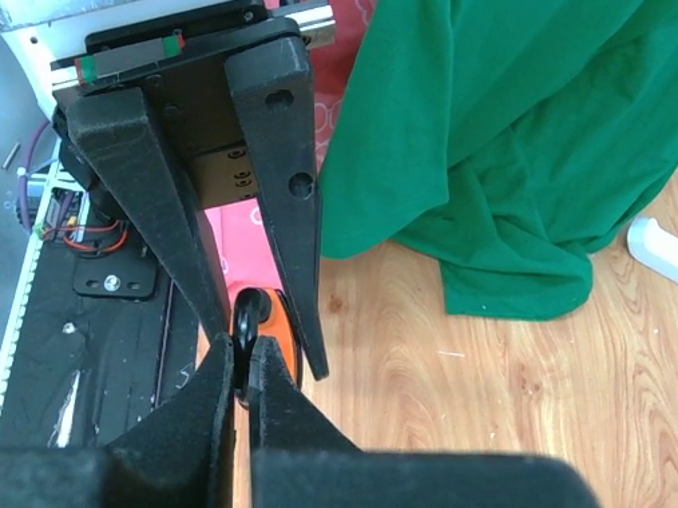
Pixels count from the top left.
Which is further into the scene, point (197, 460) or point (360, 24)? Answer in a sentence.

Between point (197, 460) and point (360, 24), the one lying at greater depth is point (360, 24).

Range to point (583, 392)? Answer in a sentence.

From the viewpoint of this photo, point (583, 392) is 49.1 cm away.

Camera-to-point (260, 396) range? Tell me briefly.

The depth of point (260, 396) is 9.8 cm.

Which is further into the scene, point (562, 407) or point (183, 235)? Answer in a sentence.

Between point (562, 407) and point (183, 235), the object deeper in the scene is point (562, 407).

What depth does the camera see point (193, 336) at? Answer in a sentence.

From the look of it, point (193, 336) is 47.1 cm from the camera.

